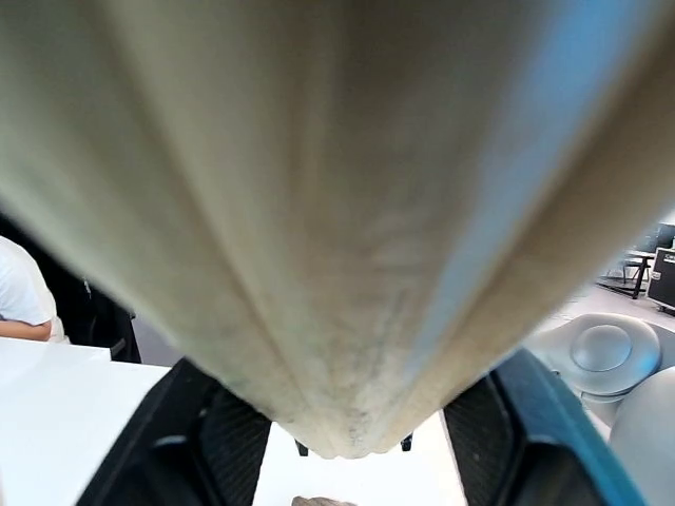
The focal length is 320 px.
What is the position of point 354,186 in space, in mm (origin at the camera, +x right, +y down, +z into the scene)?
(1, -11, 42)

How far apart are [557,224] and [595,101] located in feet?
0.068

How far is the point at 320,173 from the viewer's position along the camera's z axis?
4.2 centimetres

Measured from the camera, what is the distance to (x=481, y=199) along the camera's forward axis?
46mm

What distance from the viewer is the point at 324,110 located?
1.61 inches

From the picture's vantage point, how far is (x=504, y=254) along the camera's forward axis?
0.044 metres

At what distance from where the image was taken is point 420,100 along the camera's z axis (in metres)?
0.041

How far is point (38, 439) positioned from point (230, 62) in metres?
0.684

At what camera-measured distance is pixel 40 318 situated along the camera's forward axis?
3.036ft

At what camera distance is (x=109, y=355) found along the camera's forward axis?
2.371 ft

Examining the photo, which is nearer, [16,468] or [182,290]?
[182,290]

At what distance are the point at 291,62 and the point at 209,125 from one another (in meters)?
0.013

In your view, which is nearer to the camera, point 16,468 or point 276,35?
point 276,35

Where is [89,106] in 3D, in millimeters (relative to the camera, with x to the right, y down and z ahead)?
(-35, -22, 43)

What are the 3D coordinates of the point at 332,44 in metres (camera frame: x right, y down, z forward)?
(-0.002, -0.029, 0.040)

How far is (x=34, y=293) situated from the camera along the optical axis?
931mm

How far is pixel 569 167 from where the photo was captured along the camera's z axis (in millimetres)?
45

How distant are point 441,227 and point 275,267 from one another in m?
0.024

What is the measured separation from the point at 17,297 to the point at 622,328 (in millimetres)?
1333
